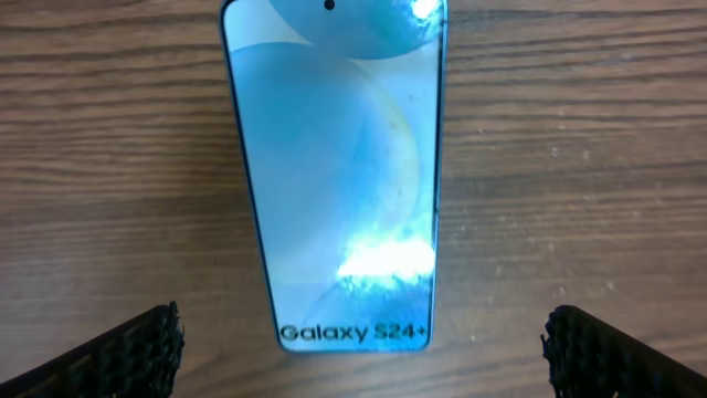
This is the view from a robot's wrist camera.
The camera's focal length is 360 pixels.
Operator: For this frame, decide whether the end effector is aligned with the phone to within 0.04 m. Reply YES or NO.
Robot: YES
Operator: How far past the fingertips, in the pointing direction, is the phone (metres)? Just the number.
Robot: 0.06
